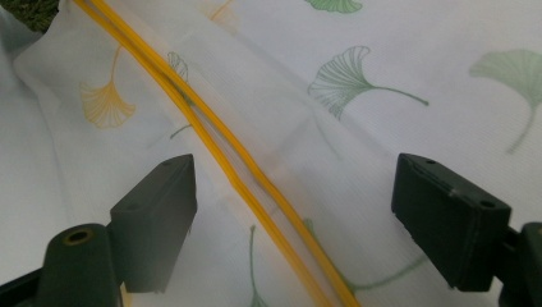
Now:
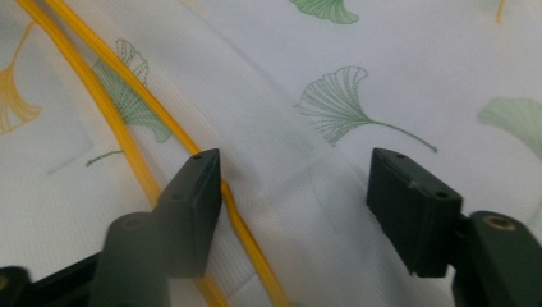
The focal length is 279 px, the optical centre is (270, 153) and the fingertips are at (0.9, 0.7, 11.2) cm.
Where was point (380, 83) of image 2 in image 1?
[381, 56]
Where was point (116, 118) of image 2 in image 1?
[182, 102]
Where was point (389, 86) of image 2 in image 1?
[389, 57]
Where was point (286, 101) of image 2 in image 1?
[300, 87]
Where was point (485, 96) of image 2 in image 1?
[477, 53]
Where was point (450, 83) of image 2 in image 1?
[444, 47]
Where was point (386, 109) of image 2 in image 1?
[386, 75]
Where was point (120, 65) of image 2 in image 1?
[171, 71]
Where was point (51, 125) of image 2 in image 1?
[144, 116]
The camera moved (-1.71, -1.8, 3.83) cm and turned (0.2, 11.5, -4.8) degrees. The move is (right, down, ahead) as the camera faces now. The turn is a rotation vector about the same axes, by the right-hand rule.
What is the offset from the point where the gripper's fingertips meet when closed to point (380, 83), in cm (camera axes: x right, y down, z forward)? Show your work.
Match in image 1: (381, 56)
Lens distortion: small
Corrected for the turn = (381, 56) rotated by (-0.2, -11.5, 4.8) degrees = (327, 70)
Disparity in x = 327 - 380 = -53 px
Pixels from centre = 327 - 270 = 57 px
Depth = (focal length · move right - pixels from centre · move ahead) / disparity = (279 · (-1.71) - 57 · 3.83) / (-53) = (-477.09 - 218.31) / (-53) = -695.4 / (-53) = 13.1 cm
Right of the camera = (x - centre x) · depth / focal length = (380 - 270) · 13.1 / 279 = 5.2 cm
Down from the camera = (y - centre y) · depth / focal length = (83 - 153) · 13.1 / 279 = -3.3 cm
Offset = (right, down, depth) - fingertips = (5.2, -3.3, 13.1) - (0.9, 0.7, 11.2) = (4.3, -4.0, 1.9) cm
Between the fingers? no
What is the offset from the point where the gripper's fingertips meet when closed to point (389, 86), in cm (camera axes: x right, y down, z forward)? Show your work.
Match in image 1: (389, 57)
Lens distortion: small
Corrected for the turn = (389, 57) rotated by (-0.2, -11.5, 4.8) degrees = (334, 72)
Disparity in x = 334 - 389 = -55 px
Pixels from centre = 334 - 270 = 64 px
Depth = (focal length · move right - pixels from centre · move ahead) / disparity = (279 · (-1.71) - 64 · 3.83) / (-55) = (-477.09 - 245.12) / (-55) = -722.21 / (-55) = 13.1 cm
Right of the camera = (x - centre x) · depth / focal length = (389 - 270) · 13.1 / 279 = 5.6 cm
Down from the camera = (y - centre y) · depth / focal length = (86 - 153) · 13.1 / 279 = -3.1 cm
Offset = (right, down, depth) - fingertips = (5.6, -3.1, 13.1) - (0.9, 0.7, 11.2) = (4.7, -3.8, 1.9) cm
Between the fingers? no
